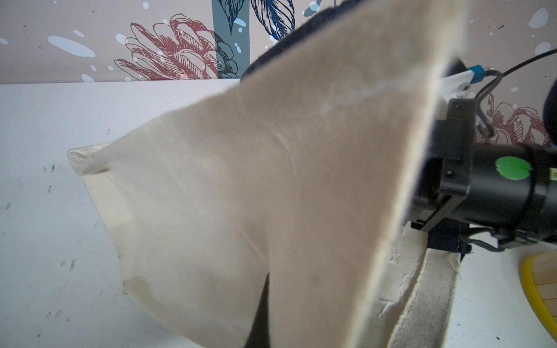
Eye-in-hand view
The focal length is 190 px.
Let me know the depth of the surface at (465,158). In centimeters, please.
Depth: 11.0 cm.

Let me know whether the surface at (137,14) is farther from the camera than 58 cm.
No

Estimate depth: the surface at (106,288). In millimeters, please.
Around 219 mm.

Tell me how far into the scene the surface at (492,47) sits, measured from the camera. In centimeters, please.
The surface at (492,47) sits about 50.4 cm away.

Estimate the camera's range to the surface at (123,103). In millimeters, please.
Roughly 393 mm from the viewpoint.

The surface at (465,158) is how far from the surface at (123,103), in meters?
Straight line: 0.519 m.

